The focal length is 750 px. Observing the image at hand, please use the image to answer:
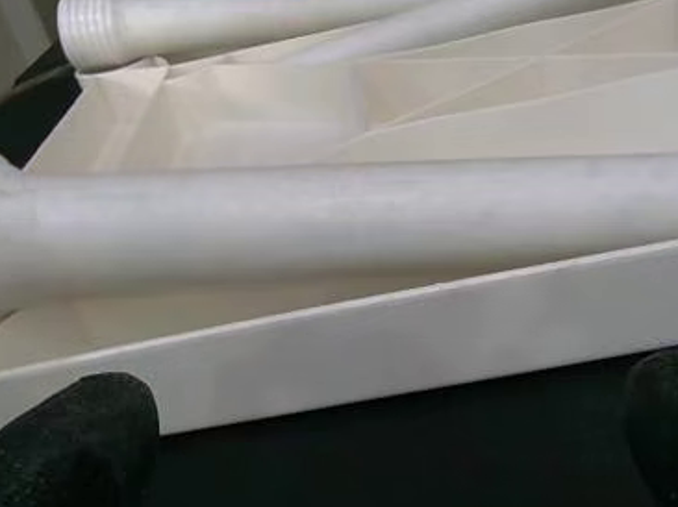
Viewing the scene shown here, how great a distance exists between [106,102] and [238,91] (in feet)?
0.273

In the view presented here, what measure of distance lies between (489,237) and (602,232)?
3.0 cm

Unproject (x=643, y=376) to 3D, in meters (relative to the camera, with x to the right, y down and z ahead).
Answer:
(0.039, 0.016, 0.096)

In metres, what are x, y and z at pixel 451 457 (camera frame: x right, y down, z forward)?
(0.030, 0.056, 0.203)

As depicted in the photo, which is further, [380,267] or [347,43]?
[347,43]

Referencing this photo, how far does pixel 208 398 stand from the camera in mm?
222

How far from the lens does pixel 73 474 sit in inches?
2.85

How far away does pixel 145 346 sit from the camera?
21.3cm

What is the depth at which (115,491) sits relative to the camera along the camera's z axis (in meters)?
0.079

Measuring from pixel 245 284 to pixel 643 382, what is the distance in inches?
5.45

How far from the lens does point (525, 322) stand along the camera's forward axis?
0.688 ft

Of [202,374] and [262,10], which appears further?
[262,10]

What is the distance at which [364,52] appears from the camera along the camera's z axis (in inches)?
16.61

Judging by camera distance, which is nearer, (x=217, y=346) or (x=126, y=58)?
(x=217, y=346)

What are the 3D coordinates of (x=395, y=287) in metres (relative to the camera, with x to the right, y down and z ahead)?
(0.016, 0.010, 0.217)

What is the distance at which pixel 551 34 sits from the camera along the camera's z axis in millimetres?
397

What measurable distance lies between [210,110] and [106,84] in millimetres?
81

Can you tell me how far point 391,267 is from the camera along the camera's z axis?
21.1 cm

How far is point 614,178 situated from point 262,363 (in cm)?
11.2

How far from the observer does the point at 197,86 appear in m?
0.436

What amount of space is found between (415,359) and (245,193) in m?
0.067
